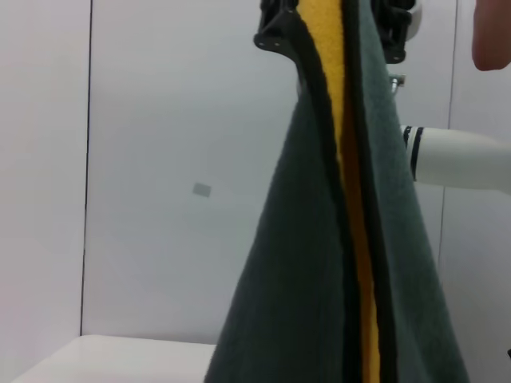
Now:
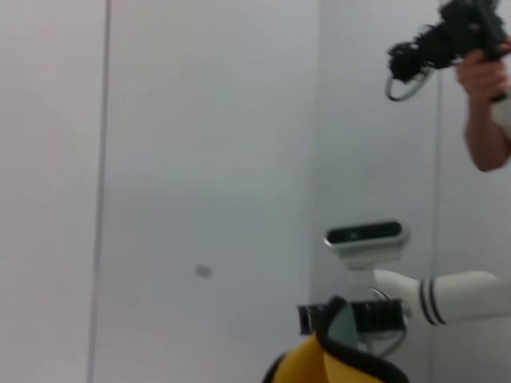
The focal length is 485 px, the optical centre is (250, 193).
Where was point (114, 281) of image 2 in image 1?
[105, 196]
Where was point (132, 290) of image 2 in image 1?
[124, 205]
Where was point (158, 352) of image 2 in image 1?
[151, 271]
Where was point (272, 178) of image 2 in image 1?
[278, 90]
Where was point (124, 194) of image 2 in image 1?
[116, 102]
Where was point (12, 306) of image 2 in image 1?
out of view
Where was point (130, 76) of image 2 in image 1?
out of view
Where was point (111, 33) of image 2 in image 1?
out of view
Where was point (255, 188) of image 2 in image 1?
[259, 101]
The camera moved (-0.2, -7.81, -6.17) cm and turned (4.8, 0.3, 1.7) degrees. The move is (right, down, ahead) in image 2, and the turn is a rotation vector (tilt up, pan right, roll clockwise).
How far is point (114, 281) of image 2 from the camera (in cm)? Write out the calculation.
In image 1: (105, 196)
Lens distortion: small
Without the rotation = (105, 196) rotated by (-4.8, -0.3, -1.7) degrees = (102, 241)
Parallax in y = 241 − 281 = -40 px
Pixels from centre = 241 − 193 = 48 px
Depth = (focal length × move down − pixels from centre × move ahead) ÷ parallax = (485 × (-7.81) − 48 × (-6.17)) ÷ (-40) = (-3787.85 − (-296.16)) ÷ (-40) = -3491.69 ÷ (-40) = 87.3 cm
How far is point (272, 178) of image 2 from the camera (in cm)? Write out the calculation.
In image 1: (278, 90)
Lens distortion: small
Without the rotation = (278, 90) rotated by (-4.8, -0.3, -1.7) degrees = (273, 131)
Parallax in y = 131 − 178 = -47 px
Pixels from centre = 131 − 193 = -62 px
Depth = (focal length × move down − pixels from centre × move ahead) ÷ parallax = (485 × (-7.81) − (-62) × (-6.17)) ÷ (-47) = (-3787.85 − 382.54) ÷ (-47) = -4170.39 ÷ (-47) = 88.7 cm
